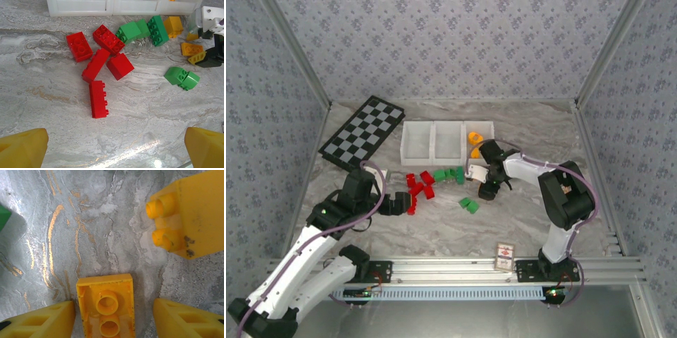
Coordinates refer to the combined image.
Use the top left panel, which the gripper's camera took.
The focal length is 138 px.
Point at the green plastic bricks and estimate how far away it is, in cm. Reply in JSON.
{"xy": [156, 30], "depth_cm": 31.2}
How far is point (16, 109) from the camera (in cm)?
21.9
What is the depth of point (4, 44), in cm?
23.4
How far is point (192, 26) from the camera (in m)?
0.262
